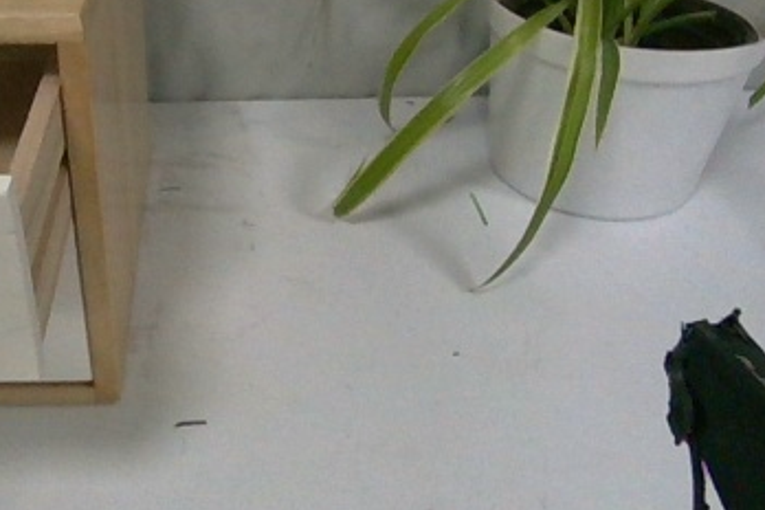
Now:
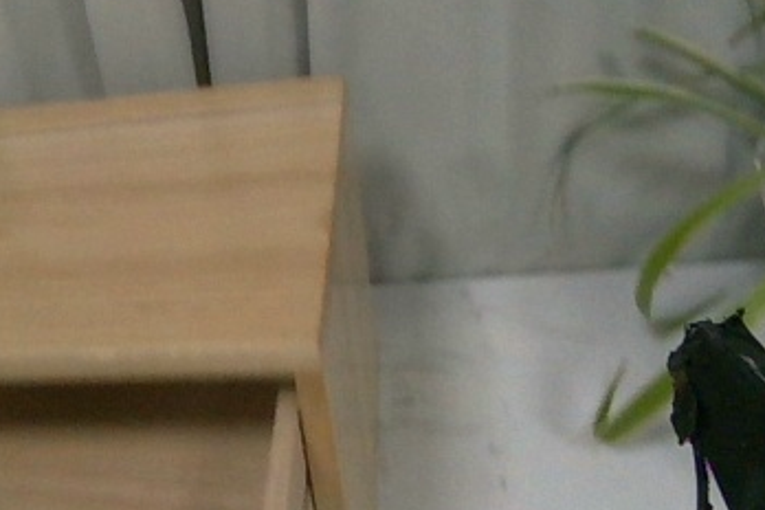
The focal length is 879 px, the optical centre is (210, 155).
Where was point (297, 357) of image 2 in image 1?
[61, 25]
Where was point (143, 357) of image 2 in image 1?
out of view
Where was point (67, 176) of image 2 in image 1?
out of view
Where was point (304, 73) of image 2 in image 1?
out of view
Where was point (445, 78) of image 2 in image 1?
out of view
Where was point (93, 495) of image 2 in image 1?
out of view
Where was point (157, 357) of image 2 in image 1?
out of view
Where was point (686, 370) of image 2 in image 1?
on the gripper
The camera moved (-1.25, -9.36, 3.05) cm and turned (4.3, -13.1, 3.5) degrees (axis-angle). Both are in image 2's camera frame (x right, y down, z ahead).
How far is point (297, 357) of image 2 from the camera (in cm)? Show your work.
Same point in image 1: (61, 25)
Lens distortion: small
With the camera's turn undone = (61, 25) rotated by (-4.3, 13.1, -3.5) degrees = (258, 96)
Shift in y = 96 − 357 = -261 px
Pixels from centre = 96 − 155 = -59 px
Depth = (focal length × move down − pixels from centre × move ahead) / shift = (879 × (-9.36) − (-59) × 3.05) / (-261) = (-8227.44 − (-179.95)) / (-261) = -8047.49 / (-261) = 30.8 cm
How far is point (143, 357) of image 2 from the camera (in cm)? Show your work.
Same point in image 1: out of view, so can't triangulate
Depth by eye ≈ 31.8 cm
